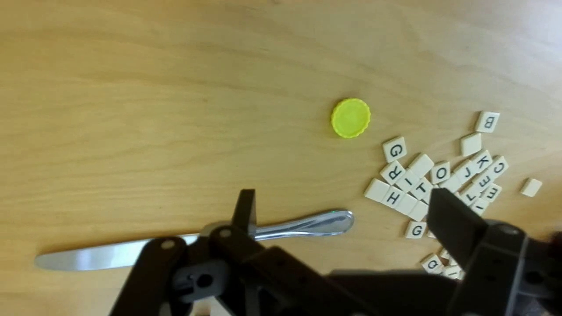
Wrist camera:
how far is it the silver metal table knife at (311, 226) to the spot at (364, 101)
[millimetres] around 114 millimetres
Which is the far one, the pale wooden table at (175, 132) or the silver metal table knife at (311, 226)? the silver metal table knife
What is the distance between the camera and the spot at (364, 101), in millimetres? around 252 millimetres
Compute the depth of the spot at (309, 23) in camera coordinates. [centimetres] around 21.9 centimetres
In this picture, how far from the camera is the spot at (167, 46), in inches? around 7.9 inches
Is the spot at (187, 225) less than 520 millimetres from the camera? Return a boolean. true
